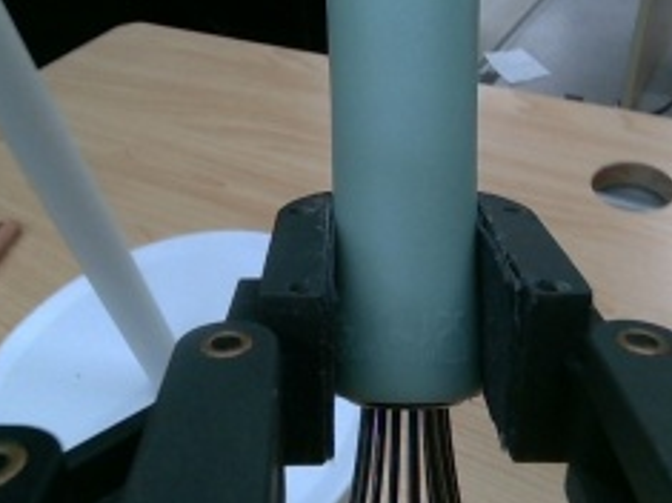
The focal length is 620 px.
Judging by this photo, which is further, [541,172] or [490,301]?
[541,172]

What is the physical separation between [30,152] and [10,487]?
17.1 cm

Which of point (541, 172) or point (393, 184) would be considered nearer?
point (393, 184)

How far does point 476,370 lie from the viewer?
0.094 metres

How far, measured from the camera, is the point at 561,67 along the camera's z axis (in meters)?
1.758

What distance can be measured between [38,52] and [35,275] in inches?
42.89

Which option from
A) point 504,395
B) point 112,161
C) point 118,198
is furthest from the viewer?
point 112,161

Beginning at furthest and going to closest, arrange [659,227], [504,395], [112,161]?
[112,161] → [659,227] → [504,395]

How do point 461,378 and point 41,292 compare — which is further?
point 41,292

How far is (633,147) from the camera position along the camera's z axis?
1.321 ft

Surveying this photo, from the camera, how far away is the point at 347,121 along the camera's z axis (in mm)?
93

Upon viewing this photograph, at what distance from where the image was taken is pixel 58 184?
8.42 inches

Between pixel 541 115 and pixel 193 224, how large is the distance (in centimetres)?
25.8

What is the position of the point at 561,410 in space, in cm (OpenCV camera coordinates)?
(2.9, 2.0, 7.9)

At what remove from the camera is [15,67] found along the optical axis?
0.187 meters

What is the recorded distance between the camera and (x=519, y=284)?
7.7 centimetres

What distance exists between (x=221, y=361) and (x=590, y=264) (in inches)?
11.97

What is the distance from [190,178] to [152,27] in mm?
302

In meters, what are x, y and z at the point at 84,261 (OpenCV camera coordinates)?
(-0.094, 0.004, 0.239)

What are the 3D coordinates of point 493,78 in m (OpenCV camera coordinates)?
(0.451, -0.496, 1.741)

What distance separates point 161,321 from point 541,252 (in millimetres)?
221

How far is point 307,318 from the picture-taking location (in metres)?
0.076

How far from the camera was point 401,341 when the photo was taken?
0.300 ft
